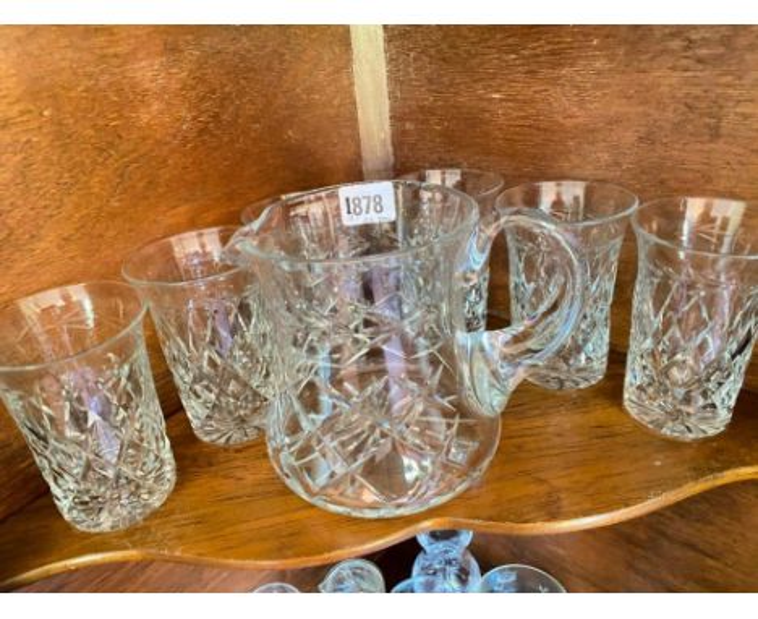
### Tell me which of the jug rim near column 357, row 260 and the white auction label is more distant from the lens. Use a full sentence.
Comparing the jug rim near column 357, row 260 with the white auction label, the object at greater depth is the white auction label.

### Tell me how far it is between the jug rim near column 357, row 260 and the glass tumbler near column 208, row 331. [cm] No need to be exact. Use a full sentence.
The straight-line distance between the jug rim near column 357, row 260 and the glass tumbler near column 208, row 331 is 14 cm.

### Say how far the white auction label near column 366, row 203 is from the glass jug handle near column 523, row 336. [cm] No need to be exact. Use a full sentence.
A string stretched from the white auction label near column 366, row 203 to the glass jug handle near column 523, row 336 would measure 11 cm.

